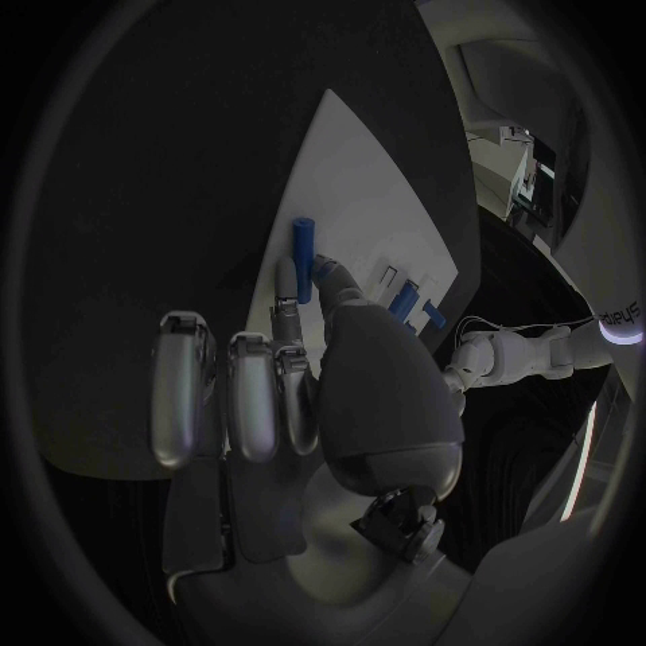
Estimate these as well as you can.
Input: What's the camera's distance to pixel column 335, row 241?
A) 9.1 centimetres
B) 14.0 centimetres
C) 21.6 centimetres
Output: B
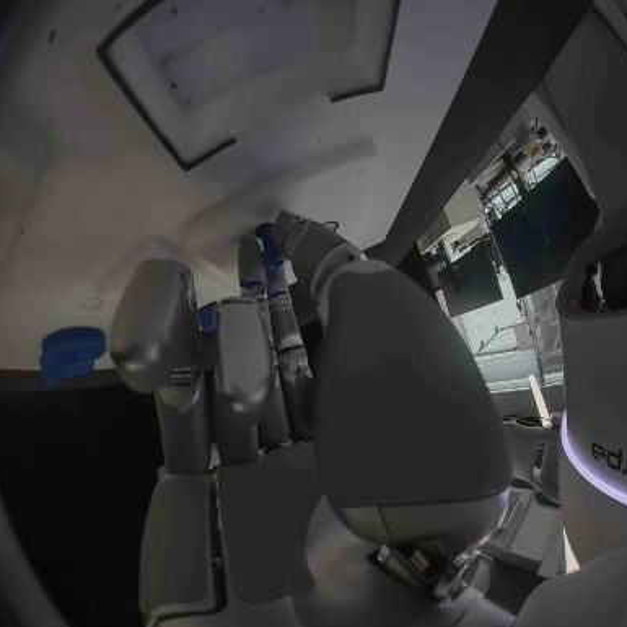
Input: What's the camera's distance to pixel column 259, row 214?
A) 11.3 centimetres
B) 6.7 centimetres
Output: A
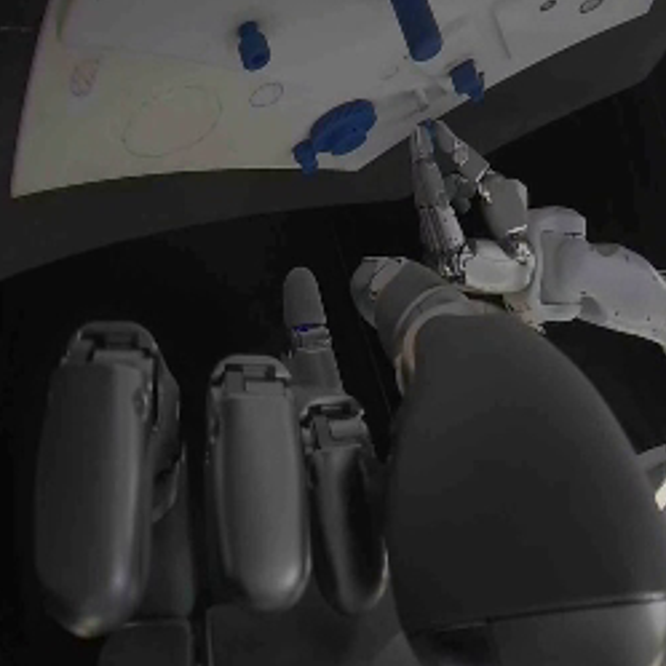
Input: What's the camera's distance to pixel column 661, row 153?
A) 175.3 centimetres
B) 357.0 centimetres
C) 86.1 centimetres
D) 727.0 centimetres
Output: C
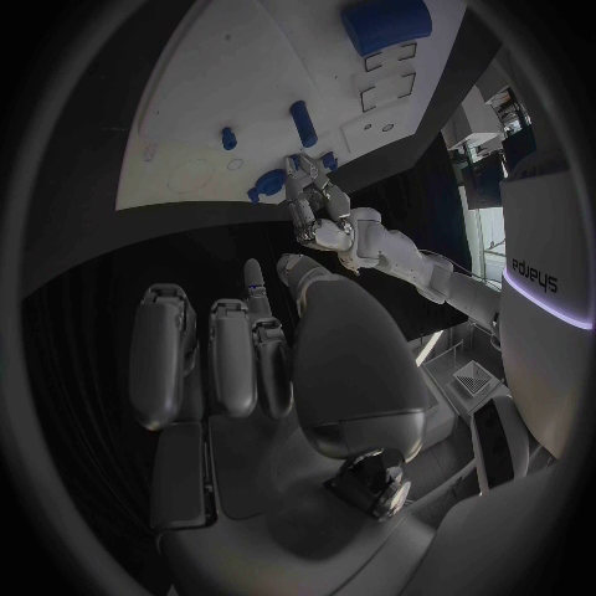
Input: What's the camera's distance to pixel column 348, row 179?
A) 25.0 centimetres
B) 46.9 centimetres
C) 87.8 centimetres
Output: B
